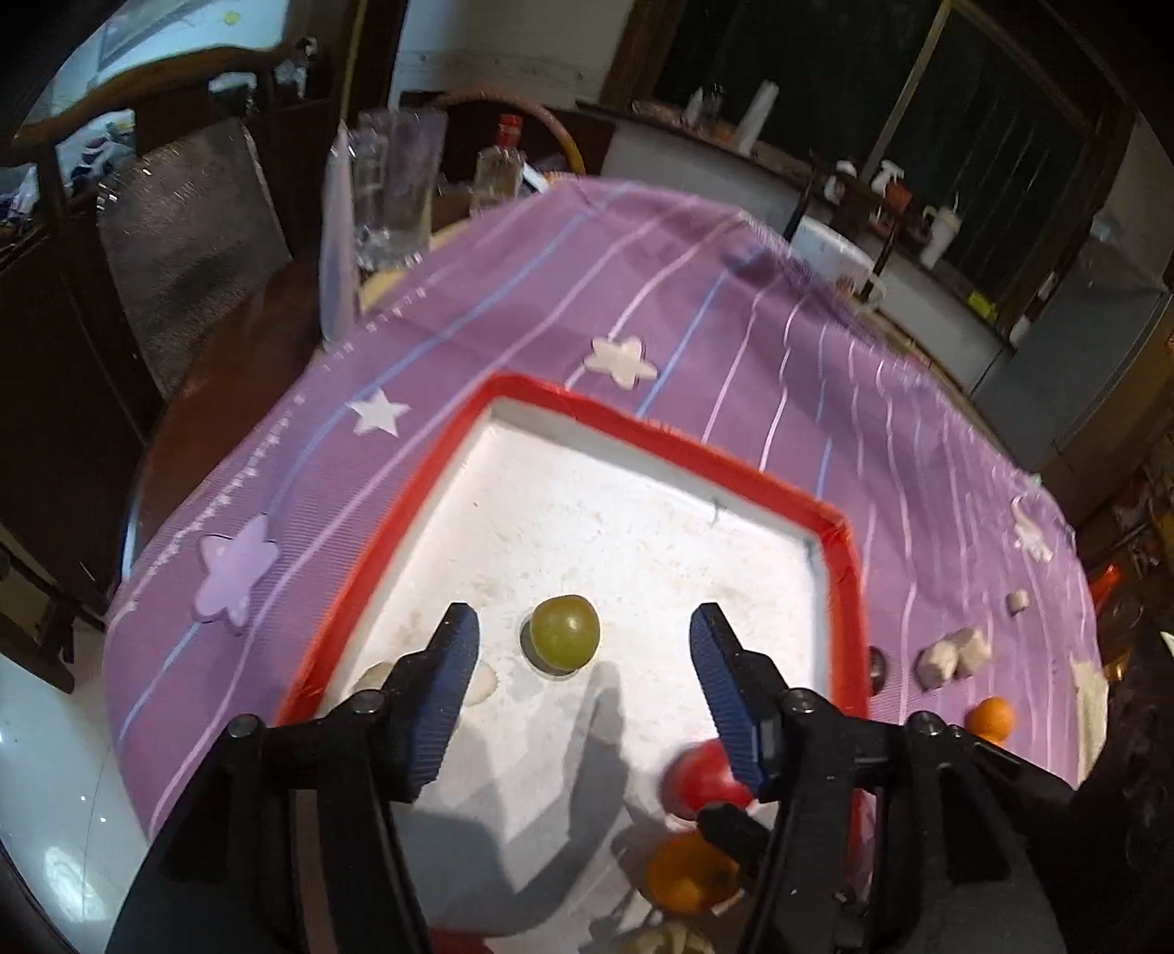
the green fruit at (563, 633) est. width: 2.5 cm
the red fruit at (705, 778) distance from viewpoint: 12.4 cm
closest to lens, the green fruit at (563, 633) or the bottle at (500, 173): The green fruit
